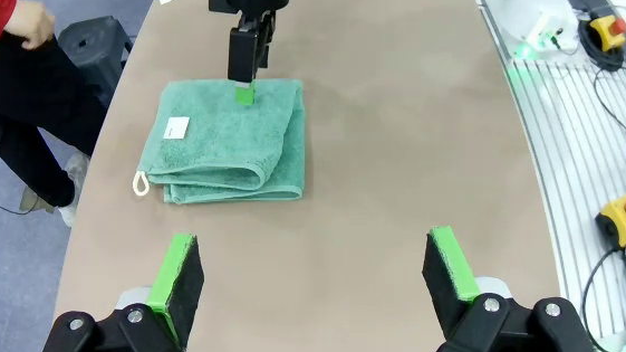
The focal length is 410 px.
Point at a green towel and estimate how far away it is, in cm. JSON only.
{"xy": [238, 151], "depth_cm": 47.7}
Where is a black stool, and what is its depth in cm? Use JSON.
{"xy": [94, 44], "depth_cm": 129.6}
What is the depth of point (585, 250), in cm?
56.3
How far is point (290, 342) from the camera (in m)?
0.376
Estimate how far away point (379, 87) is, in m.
0.569
